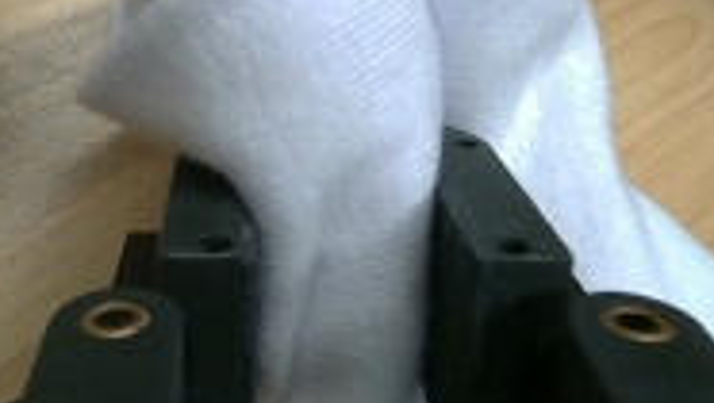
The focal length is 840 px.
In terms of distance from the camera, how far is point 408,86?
9.1 centimetres

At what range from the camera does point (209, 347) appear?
79mm

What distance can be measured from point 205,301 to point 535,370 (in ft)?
0.104

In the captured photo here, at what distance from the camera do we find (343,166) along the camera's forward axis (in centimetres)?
8.8

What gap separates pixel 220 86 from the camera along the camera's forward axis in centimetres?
8.5

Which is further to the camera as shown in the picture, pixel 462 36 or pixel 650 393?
pixel 462 36

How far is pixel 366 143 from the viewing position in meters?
0.088

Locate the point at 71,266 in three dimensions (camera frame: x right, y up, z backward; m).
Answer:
(-0.057, -0.013, -0.160)

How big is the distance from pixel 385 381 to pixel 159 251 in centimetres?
3.1

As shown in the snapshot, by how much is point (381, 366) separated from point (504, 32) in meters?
0.047

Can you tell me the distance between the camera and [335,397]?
0.306 feet

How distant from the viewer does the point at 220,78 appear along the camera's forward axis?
85 mm

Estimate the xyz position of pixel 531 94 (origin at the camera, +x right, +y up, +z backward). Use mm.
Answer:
(25, 16, -126)

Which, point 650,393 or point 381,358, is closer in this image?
point 650,393

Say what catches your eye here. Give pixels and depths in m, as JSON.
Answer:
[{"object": "bunched white cloth", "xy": [393, 67], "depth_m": 0.090}]

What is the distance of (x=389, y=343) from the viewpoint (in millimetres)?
93

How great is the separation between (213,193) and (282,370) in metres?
0.021
